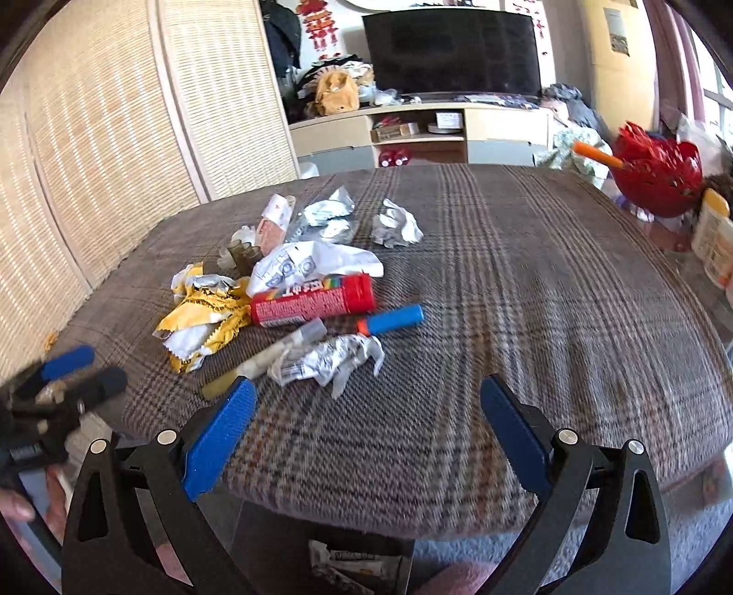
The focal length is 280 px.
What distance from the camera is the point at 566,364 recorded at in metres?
0.143

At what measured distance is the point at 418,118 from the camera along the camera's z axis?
4.303 feet

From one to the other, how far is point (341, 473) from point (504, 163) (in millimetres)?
1562

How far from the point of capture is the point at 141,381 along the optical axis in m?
0.192

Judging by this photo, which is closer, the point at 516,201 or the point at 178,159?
the point at 516,201

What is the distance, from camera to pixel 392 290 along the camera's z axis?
223 millimetres

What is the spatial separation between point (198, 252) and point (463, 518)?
0.445m

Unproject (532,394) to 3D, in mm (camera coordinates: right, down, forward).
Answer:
(96, 54, 136)

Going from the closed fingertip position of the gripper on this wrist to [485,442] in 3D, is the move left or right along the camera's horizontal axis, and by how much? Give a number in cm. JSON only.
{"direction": "right", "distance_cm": 6.0}

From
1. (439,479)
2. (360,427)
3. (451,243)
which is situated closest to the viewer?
(439,479)

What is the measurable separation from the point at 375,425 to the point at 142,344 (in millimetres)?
263

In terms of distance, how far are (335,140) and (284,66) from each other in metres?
0.763

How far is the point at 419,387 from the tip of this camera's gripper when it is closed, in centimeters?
4.3

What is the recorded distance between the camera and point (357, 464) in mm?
129

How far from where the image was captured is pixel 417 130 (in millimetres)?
1359

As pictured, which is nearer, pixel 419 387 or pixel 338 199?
pixel 419 387

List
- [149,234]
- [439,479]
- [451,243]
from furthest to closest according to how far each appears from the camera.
1. [149,234]
2. [451,243]
3. [439,479]

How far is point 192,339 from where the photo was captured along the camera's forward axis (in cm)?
16.8

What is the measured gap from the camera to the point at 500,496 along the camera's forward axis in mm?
100

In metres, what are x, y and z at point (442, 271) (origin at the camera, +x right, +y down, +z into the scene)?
(0.065, -0.025, 0.234)

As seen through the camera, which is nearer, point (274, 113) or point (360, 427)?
point (360, 427)

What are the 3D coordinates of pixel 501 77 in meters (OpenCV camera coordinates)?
(0.832, -1.376, 1.169)

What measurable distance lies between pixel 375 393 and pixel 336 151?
5.047ft

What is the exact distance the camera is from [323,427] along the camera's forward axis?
14.8cm

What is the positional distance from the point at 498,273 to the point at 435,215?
126 millimetres

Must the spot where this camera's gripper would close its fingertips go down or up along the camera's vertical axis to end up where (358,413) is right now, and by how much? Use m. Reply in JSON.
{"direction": "down", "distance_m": 0.027}

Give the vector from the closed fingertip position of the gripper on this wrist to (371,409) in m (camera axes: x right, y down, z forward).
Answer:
(0.002, 0.025, 0.022)
